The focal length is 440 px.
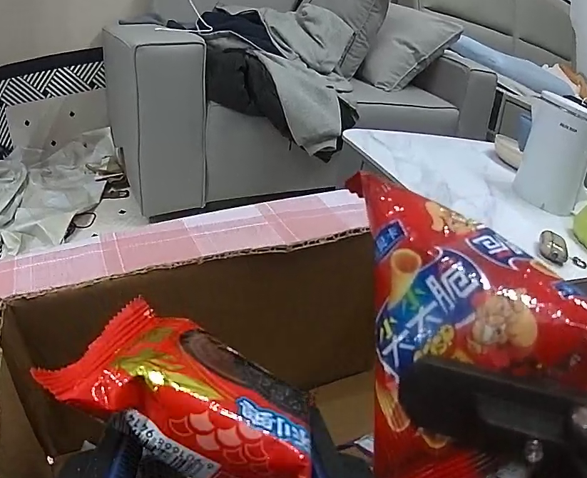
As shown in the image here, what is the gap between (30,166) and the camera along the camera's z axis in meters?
1.768

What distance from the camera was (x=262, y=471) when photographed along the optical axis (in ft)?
0.315

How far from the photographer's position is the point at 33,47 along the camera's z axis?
183.7 cm

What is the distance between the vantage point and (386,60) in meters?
2.137

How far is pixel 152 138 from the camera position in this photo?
1241mm

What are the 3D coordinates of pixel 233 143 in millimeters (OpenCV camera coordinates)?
(-182, -306, 1371)

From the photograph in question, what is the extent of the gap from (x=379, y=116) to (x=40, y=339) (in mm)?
1768

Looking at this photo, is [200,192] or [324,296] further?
[200,192]

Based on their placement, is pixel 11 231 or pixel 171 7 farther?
pixel 171 7

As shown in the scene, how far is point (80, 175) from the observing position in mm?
1721

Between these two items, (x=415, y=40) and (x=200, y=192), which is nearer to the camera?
(x=200, y=192)

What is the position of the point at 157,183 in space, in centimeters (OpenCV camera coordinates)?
(-41.7, -18.1, 132.3)

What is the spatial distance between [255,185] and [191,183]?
0.733 feet

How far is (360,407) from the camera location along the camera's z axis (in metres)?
0.285

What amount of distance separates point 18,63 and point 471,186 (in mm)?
2044

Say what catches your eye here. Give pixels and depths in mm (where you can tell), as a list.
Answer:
- white marble side table (443, 171): 1200 mm
- open cardboard box (30, 385)
- red Oreo cookie packet (201, 406): 97 mm
- grey sofa (253, 151): 1418 mm
- kettle (561, 153): 1002 mm

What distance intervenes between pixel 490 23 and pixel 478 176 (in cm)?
263.0

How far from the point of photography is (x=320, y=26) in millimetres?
1913
